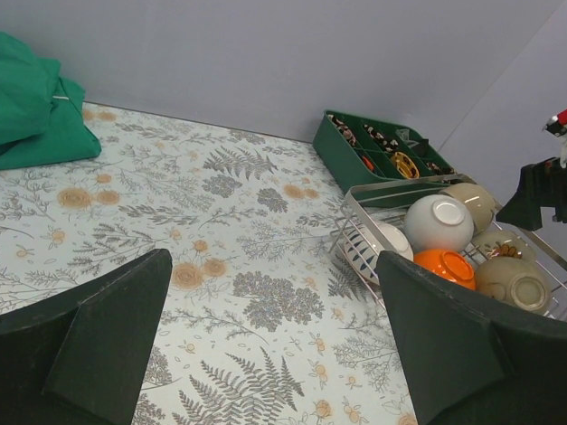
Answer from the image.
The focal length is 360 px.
When you look at this photo, can you tell me which of the two, point column 51, row 23 or point column 443, row 348, is positioned farther away from the camera that took it? point column 51, row 23
How far is point column 474, row 407 from where the picture was taken? A rough figure will do. Say it as you would aloud. eight centimetres
How far back from the lens is point column 430, row 326? A rough figure will do. Say it as you would aloud. ten centimetres
What's the depth of point column 534, row 70 in this frame? A rough figure will do. Say it as you would aloud. eighty-two centimetres
Tell me the distance from the camera to point column 484, row 388. A rough figure will do. Say it as you would aloud. seven centimetres
Between point column 373, row 119 and point column 474, row 407, what's the distance? A rough figure will do. Say it as you would aloud. eighty-five centimetres
From where this photo was taken, how far away is point column 373, row 119? A rough figure will do. Say it as you would aloud. eighty-six centimetres
Measure how far point column 51, row 23 and point column 443, row 348 are from each other. A rough figure will do. Say it as you would aloud. sixty-eight centimetres
